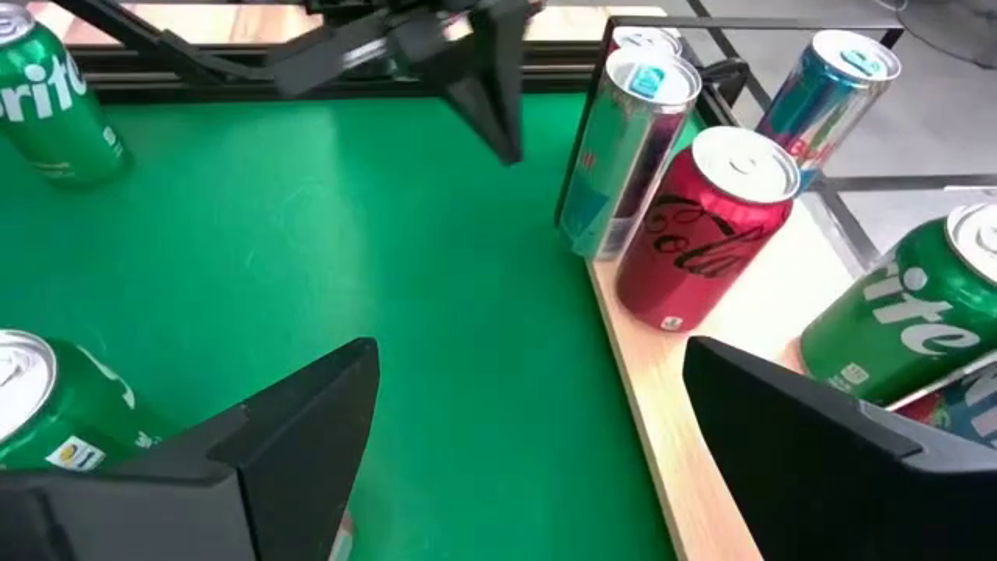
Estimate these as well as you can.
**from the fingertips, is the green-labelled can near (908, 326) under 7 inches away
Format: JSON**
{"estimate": false}

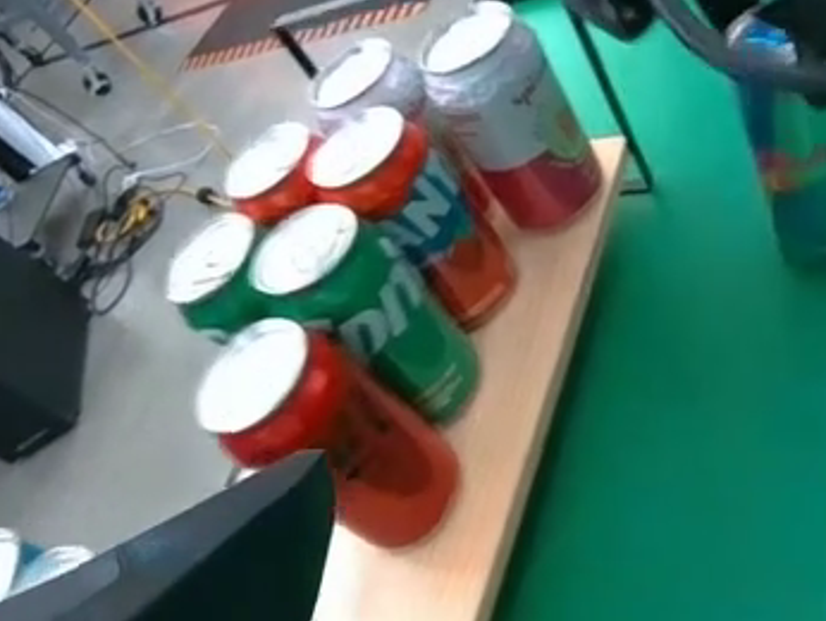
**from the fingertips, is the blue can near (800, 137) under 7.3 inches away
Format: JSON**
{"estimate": false}

